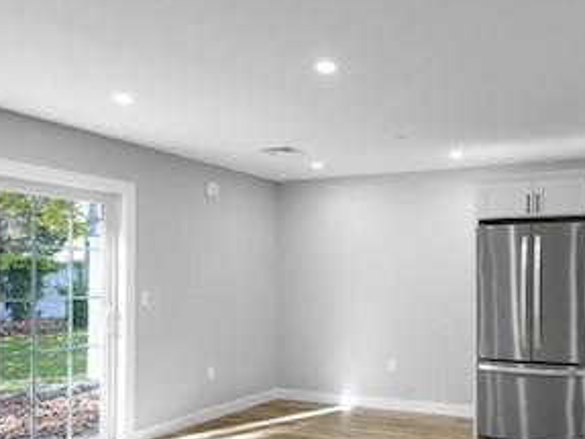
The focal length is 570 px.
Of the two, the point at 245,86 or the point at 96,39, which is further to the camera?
the point at 245,86

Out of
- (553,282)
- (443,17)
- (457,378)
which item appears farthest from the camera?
(457,378)

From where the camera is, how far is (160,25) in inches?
112

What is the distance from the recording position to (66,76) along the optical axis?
11.9ft

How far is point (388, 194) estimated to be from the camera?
6.18m

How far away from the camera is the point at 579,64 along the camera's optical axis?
2.91m

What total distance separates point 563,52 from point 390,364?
407 cm

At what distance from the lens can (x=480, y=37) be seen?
2.71m

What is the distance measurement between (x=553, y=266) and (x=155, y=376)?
3606 millimetres

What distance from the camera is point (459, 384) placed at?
5551mm

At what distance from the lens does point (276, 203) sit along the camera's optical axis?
698cm

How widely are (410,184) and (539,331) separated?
2.22 metres

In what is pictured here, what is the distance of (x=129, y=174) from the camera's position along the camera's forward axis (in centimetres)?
525

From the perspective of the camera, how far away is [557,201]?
14.7 feet

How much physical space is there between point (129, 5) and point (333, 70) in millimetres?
1090

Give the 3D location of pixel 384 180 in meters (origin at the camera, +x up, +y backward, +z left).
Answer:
(0.41, -6.24, -1.05)

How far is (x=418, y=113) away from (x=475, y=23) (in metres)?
1.41

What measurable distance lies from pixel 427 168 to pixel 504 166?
0.80 metres

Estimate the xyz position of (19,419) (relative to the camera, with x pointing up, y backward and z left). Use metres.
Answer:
(-1.48, -4.51, 1.93)

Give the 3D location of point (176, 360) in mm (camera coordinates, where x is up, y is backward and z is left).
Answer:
(-1330, -5532, 1026)

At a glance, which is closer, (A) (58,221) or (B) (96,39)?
(B) (96,39)

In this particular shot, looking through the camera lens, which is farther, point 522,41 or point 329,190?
point 329,190

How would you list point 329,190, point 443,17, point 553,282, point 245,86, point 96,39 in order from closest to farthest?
point 443,17 → point 96,39 → point 245,86 → point 553,282 → point 329,190
